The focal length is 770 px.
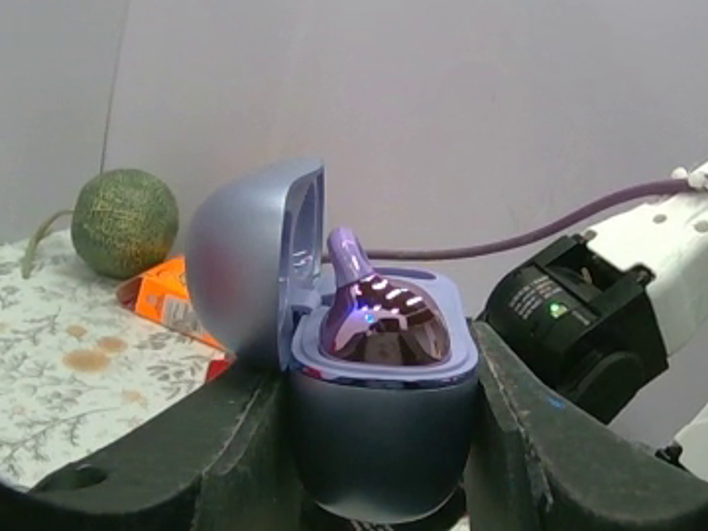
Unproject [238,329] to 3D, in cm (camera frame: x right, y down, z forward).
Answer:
(-1.5, 0.8, 10.3)

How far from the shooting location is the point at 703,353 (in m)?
0.77

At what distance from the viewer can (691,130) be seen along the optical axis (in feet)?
2.36

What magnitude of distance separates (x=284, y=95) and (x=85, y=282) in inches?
12.07

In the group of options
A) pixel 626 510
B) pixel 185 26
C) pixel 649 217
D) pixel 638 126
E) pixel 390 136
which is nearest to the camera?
pixel 626 510

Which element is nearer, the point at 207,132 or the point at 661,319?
the point at 661,319

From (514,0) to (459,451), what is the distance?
0.73 meters

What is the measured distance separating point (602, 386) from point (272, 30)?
664mm

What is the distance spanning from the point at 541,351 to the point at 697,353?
1.632ft

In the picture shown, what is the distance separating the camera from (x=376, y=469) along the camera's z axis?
10.4 centimetres

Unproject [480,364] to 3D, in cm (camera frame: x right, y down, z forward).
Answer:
(1.9, 1.5, 11.8)

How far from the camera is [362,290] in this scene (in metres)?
0.12

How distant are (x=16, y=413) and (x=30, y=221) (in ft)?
1.31

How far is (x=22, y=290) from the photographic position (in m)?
0.81

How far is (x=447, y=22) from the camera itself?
798 millimetres

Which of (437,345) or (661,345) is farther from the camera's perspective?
(661,345)

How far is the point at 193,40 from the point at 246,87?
0.09 m

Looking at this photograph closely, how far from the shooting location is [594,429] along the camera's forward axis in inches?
3.60

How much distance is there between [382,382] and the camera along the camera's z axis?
0.10 metres

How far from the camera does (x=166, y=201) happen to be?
2.861 ft

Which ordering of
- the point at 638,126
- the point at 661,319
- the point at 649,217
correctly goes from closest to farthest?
the point at 661,319 → the point at 649,217 → the point at 638,126

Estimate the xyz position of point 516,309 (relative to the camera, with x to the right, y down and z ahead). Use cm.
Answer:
(8.1, 2.2, 38.0)

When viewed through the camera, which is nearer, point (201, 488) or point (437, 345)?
point (201, 488)
